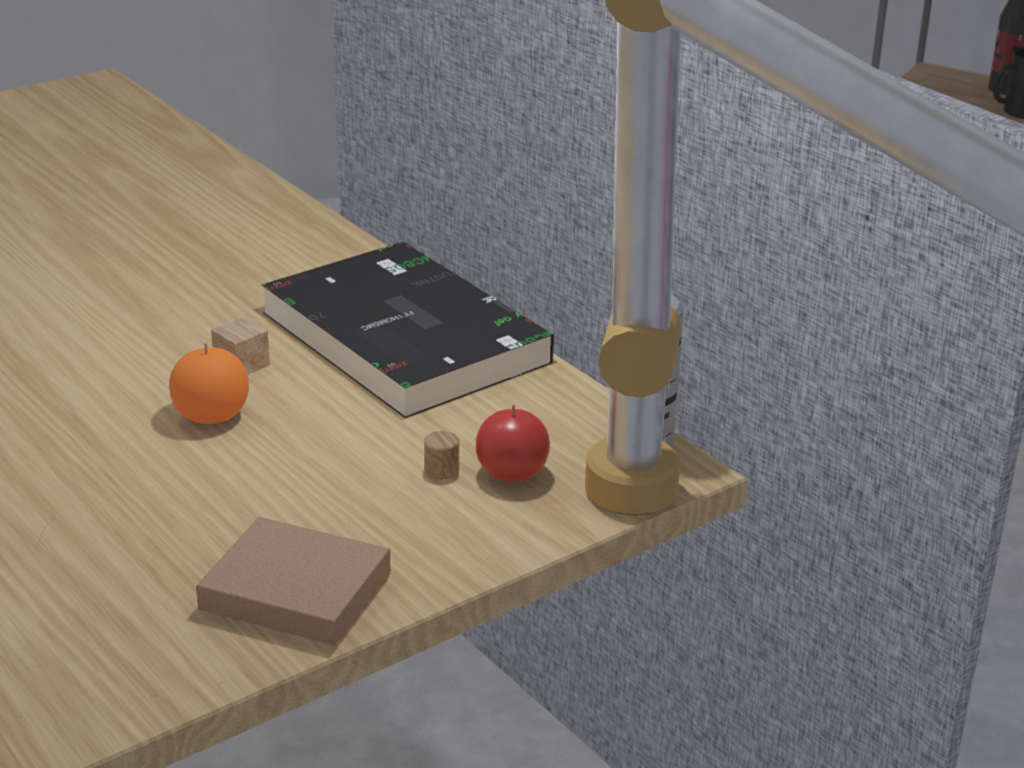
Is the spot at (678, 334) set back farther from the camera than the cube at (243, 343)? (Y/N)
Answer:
N
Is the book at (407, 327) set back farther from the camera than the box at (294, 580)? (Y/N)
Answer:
Y
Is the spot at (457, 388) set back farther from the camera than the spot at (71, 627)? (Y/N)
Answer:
Y
